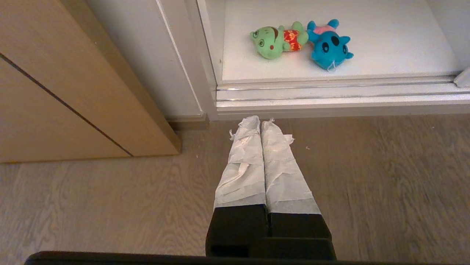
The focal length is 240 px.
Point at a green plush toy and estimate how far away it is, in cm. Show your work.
Pixel: (271, 43)
Opposite edges: (256, 47), (305, 30)
Size in the image = √((305 − 256)² + (47 − 30)²) = 52 px
Actual size ≈ 18.2 cm
Distance = focal length × actual size / size in the image = 240 × 18.2 / 52 = 84.0 cm
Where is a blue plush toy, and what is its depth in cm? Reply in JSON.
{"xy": [330, 53], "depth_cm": 74.5}
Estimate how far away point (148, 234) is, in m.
0.71
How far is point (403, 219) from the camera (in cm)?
66.8
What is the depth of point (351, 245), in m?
0.65
